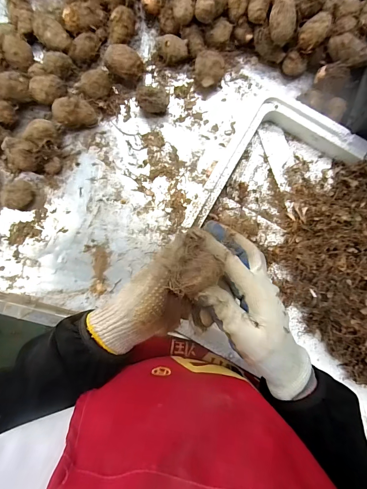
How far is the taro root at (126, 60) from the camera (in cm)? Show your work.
Edge pixels: (103, 62), (143, 62)
Actual span ≈ 6.2 cm
Apparent span = 143 − 103 = 40 px
Focal length ≈ 290 px
Depth = focal length × actual span / apparent span = 290 × 6.2 / 40 = 45.0 cm
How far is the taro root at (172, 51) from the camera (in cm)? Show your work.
Edge pixels: (156, 50), (188, 50)
Actual span ≈ 5.0 cm
Apparent span = 188 − 156 = 32 px
Depth = focal length × actual span / apparent span = 290 × 5.0 / 32 = 45.3 cm
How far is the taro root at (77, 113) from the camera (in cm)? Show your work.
Edge pixels: (51, 112), (96, 112)
Actual span ≈ 7.0 cm
Apparent span = 96 − 51 = 45 px
Depth = focal length × actual span / apparent span = 290 × 7.0 / 45 = 45.1 cm
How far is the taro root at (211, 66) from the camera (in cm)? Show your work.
Edge pixels: (207, 49), (207, 88)
Actual span ≈ 6.3 cm
Apparent span = 88 − 49 = 39 px
Depth = focal length × actual span / apparent span = 290 × 6.3 / 39 = 46.8 cm
